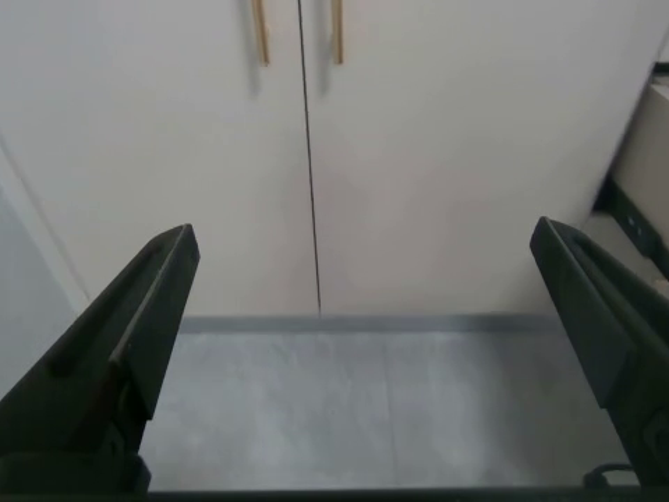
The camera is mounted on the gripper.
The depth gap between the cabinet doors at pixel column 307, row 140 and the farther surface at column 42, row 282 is 5.2 in.
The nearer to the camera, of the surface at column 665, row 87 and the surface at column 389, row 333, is the surface at column 665, row 87.
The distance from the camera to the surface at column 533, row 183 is 24.5 in.
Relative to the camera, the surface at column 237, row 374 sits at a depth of 34.3 in.
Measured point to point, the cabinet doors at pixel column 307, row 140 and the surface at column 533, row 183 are 12.4 in apart.
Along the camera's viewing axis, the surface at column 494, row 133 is 22.3 in out.
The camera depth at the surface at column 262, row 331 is 36.4 in.
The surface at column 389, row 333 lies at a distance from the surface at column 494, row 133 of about 19.1 in.
